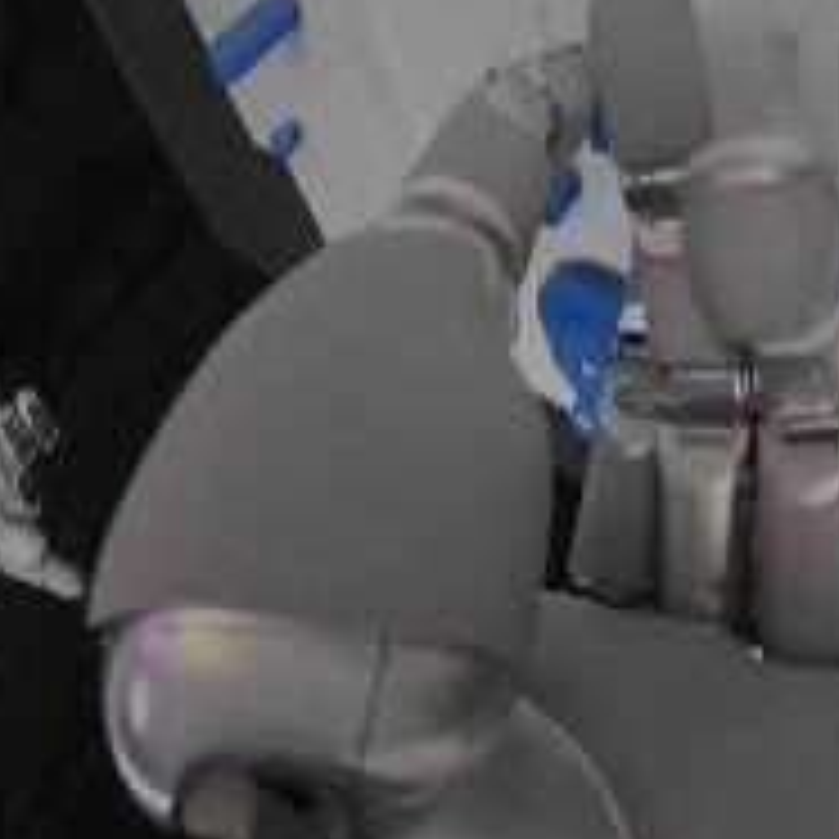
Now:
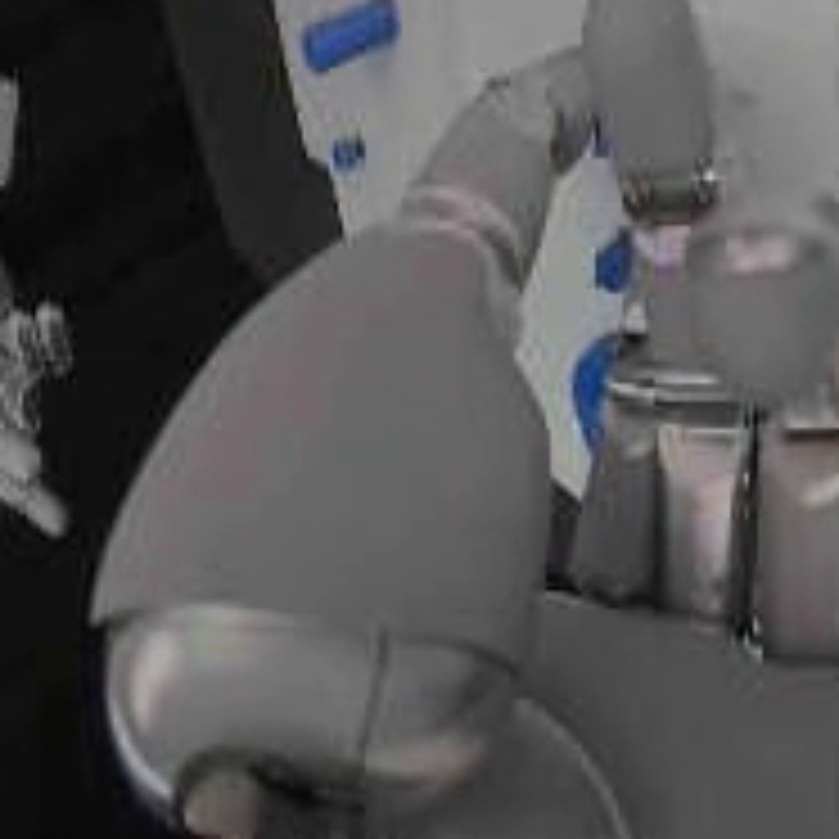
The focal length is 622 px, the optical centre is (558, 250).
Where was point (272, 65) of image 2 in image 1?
[207, 73]
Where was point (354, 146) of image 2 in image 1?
[289, 132]
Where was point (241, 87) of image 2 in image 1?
[183, 93]
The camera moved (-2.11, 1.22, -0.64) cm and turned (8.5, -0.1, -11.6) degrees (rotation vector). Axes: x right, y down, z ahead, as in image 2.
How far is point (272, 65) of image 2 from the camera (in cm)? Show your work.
In image 1: (207, 73)
Lens distortion: too large to triangulate
Estimated depth: about 37.5 cm
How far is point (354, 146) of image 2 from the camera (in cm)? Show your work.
In image 1: (289, 132)
Lens distortion: too large to triangulate
Estimated depth: about 28.1 cm
